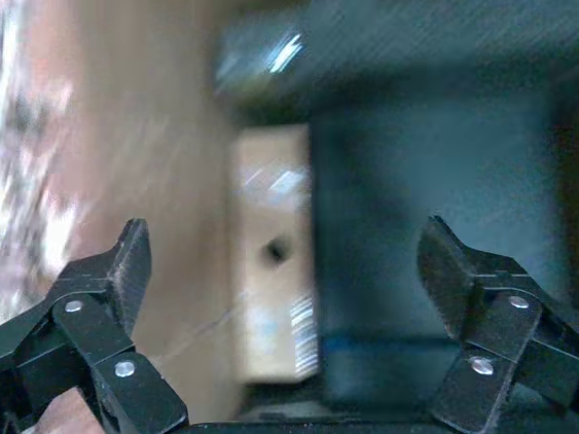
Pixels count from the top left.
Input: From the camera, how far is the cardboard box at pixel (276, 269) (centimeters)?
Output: 32.0 cm
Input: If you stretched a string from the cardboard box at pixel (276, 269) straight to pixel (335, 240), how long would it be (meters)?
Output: 0.047 m
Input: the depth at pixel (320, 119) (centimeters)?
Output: 31.9 cm
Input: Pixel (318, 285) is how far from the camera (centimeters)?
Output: 31.9 cm
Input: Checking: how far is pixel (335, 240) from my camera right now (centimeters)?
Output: 31.8 cm
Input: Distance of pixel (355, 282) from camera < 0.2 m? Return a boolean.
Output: false
